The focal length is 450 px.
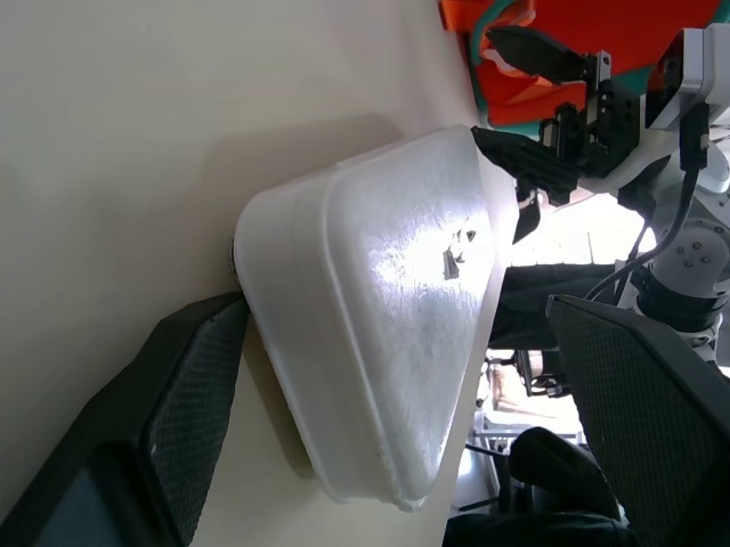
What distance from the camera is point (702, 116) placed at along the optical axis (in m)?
0.222

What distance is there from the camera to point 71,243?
7.2 cm

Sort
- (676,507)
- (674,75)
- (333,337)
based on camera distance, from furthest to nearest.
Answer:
(674,75) → (333,337) → (676,507)

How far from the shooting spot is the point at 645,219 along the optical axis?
299mm

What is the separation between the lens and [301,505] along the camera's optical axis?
0.367 ft

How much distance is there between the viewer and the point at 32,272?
67mm

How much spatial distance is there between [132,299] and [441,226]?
9.4 cm

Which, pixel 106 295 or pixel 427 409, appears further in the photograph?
pixel 427 409

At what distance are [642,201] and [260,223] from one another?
0.290m

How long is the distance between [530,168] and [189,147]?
0.759ft

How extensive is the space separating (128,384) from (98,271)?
0.025 m

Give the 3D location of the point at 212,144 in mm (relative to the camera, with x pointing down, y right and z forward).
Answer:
(-29, -34, 101)

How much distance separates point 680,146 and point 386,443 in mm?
238

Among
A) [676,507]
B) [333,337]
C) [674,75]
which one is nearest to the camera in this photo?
[676,507]

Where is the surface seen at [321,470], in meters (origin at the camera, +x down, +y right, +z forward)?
(0.047, -0.011, 0.107)

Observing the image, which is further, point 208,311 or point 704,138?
point 704,138

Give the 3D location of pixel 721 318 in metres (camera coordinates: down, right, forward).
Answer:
(0.032, 0.260, 0.323)

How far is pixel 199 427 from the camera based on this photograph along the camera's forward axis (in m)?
0.070

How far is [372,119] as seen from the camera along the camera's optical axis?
0.633 feet

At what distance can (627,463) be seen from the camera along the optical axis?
71 millimetres

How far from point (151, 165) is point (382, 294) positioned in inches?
2.03

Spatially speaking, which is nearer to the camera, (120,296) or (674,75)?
(120,296)

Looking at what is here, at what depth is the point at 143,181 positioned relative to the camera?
8.4 centimetres
